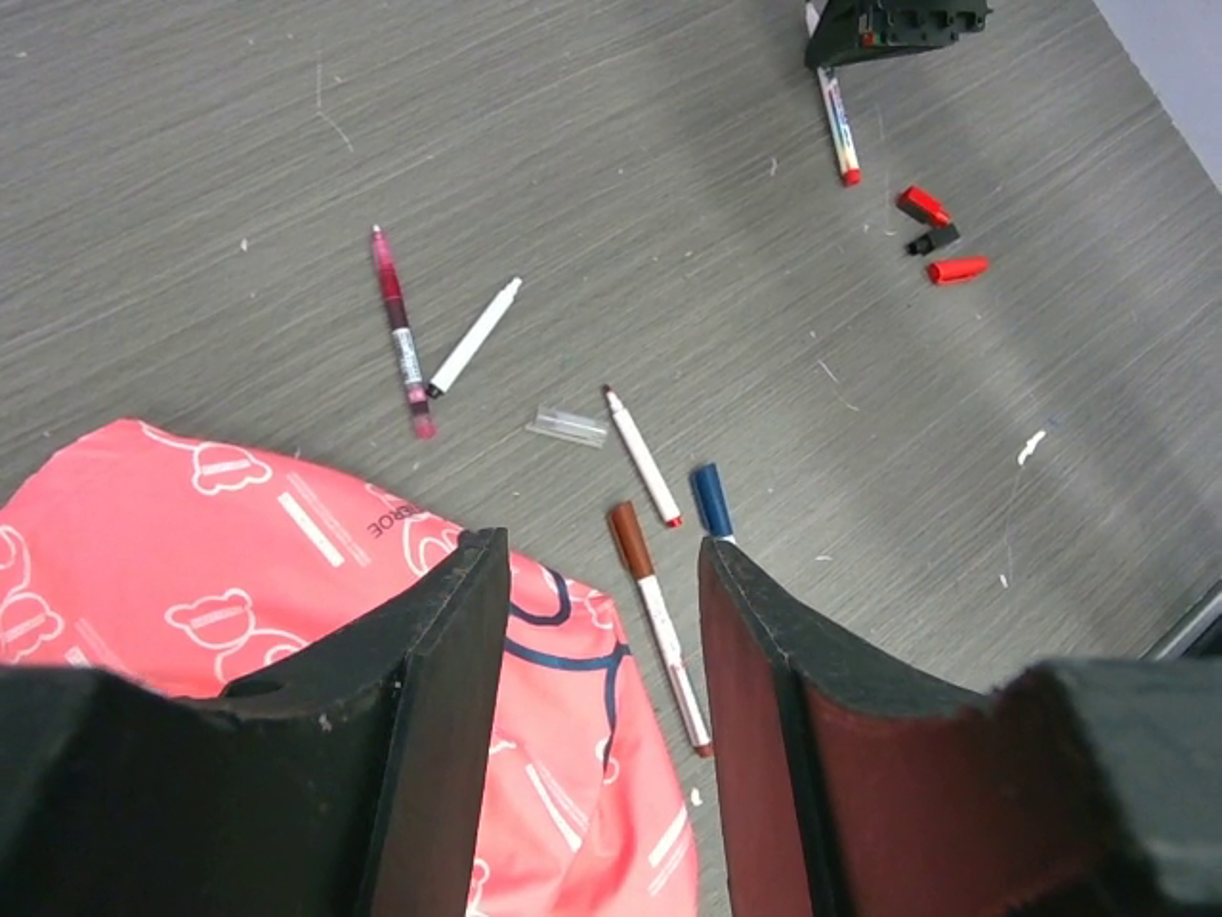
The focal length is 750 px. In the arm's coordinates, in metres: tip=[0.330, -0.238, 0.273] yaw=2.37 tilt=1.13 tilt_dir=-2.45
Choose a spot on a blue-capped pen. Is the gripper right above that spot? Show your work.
Blue-capped pen: pixel (707, 482)
Spot straight below the gripper: (492, 601)
Gap right in the image ≈ 0.115 m
Gap up in the image ≈ 0.067 m
Image right, in the arm's axes = (cos(yaw), sin(yaw)) = (cos(2.37), sin(2.37)) = (-0.717, 0.697)
Image up, in the arm's axes = (-sin(yaw), cos(yaw)) = (-0.697, -0.717)
Move = gap right × image right + gap up × image up = 0.115 × (-0.717, 0.697) + 0.067 × (-0.697, -0.717) = (-0.129, 0.032) m
Goal = tip + move = (0.330, -0.238) + (-0.129, 0.032) = (0.201, -0.206) m
Distance to move = √((-0.129)² + 0.032²) = 0.133 m
Lined up (within 0.02 m)? 0.133 ≥ 0.02, so no
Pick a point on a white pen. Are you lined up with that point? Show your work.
White pen: pixel (499, 306)
Spot straight below the gripper: (492, 601)
Gap right in the image ≈ -0.006 m
Gap up in the image ≈ 0.158 m
Image right, in the arm's axes = (cos(yaw), sin(yaw)) = (cos(2.37), sin(2.37)) = (-0.717, 0.697)
Image up, in the arm's axes = (-sin(yaw), cos(yaw)) = (-0.697, -0.717)
Move = gap right × image right + gap up × image up = -0.006 × (-0.717, 0.697) + 0.158 × (-0.697, -0.717) = (-0.106, -0.117) m
Goal = tip + move = (0.330, -0.238) + (-0.106, -0.117) = (0.224, -0.355) m
Distance to move = √((-0.106)² + (-0.117)²) = 0.158 m
Lined up (within 0.02 m)? 0.158 ≥ 0.02, so no
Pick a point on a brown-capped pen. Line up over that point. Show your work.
Brown-capped pen: pixel (625, 530)
Spot straight below the gripper: (492, 601)
Gap right in the image ≈ 0.068 m
Gap up in the image ≈ 0.038 m
Image right, in the arm's axes = (cos(yaw), sin(yaw)) = (cos(2.37), sin(2.37)) = (-0.717, 0.697)
Image up, in the arm's axes = (-sin(yaw), cos(yaw)) = (-0.697, -0.717)
Move = gap right × image right + gap up × image up = 0.068 × (-0.717, 0.697) + 0.038 × (-0.697, -0.717) = (-0.075, 0.020) m
Goal = tip + move = (0.330, -0.238) + (-0.075, 0.020) = (0.255, -0.218) m
Distance to move = √((-0.075)² + 0.020²) = 0.078 m
Lined up before moving (within 0.02 m)? 0.078 ≥ 0.02, so no
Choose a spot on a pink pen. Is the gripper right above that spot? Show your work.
Pink pen: pixel (392, 295)
Spot straight below the gripper: (492, 601)
Gap right in the image ≈ -0.061 m
Gap up in the image ≈ 0.158 m
Image right, in the arm's axes = (cos(yaw), sin(yaw)) = (cos(2.37), sin(2.37)) = (-0.717, 0.697)
Image up, in the arm's axes = (-sin(yaw), cos(yaw)) = (-0.697, -0.717)
Move = gap right × image right + gap up × image up = -0.061 × (-0.717, 0.697) + 0.158 × (-0.697, -0.717) = (-0.066, -0.156) m
Goal = tip + move = (0.330, -0.238) + (-0.066, -0.156) = (0.264, -0.394) m
Distance to move = √((-0.066)² + (-0.156)²) = 0.169 m
Lined up (within 0.02 m)? 0.169 ≥ 0.02, so no
